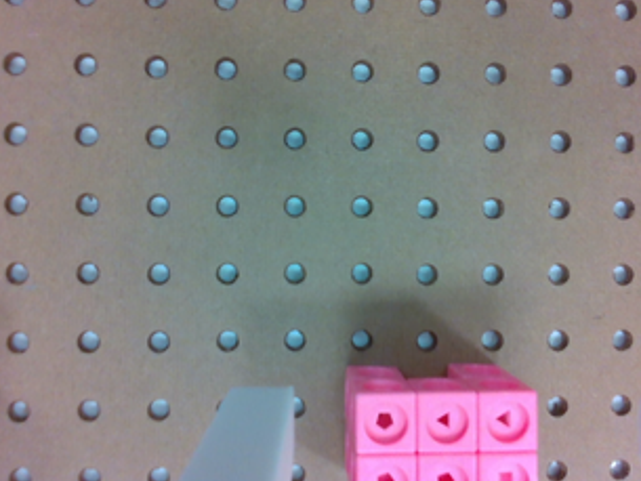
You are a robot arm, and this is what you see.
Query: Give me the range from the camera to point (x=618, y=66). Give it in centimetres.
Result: 24
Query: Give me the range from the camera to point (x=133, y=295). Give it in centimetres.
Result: 23
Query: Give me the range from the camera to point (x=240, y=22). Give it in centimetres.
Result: 23
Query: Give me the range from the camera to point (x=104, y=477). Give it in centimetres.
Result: 23
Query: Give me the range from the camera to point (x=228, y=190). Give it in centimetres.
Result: 23
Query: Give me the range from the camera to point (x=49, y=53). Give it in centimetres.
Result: 23
